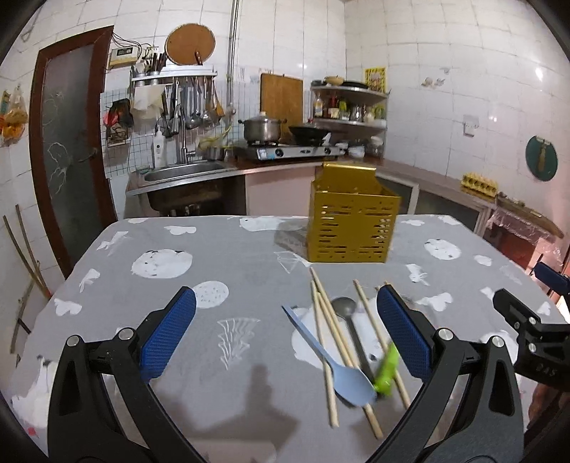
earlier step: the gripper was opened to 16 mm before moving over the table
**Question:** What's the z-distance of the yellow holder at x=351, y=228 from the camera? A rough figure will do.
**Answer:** 0.36 m

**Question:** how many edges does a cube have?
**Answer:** twelve edges

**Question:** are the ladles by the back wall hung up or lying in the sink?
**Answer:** they're hung up by the wall.

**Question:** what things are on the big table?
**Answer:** spoons, a spatula, thin wooden sticks and a box

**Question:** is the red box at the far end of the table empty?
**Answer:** there's no red box there, the one at the far end is yellow.

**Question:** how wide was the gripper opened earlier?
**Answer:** it was opened to 16 mm.

